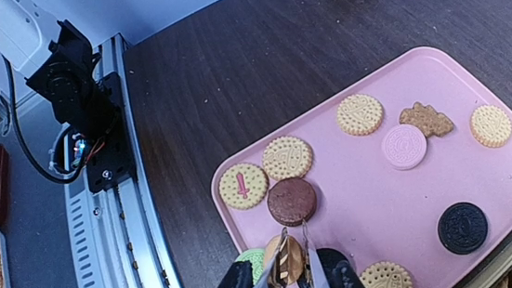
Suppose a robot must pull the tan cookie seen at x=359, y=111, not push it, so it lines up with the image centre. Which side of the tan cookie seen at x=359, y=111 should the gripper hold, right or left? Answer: left
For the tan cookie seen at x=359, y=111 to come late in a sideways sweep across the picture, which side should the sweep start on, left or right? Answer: left
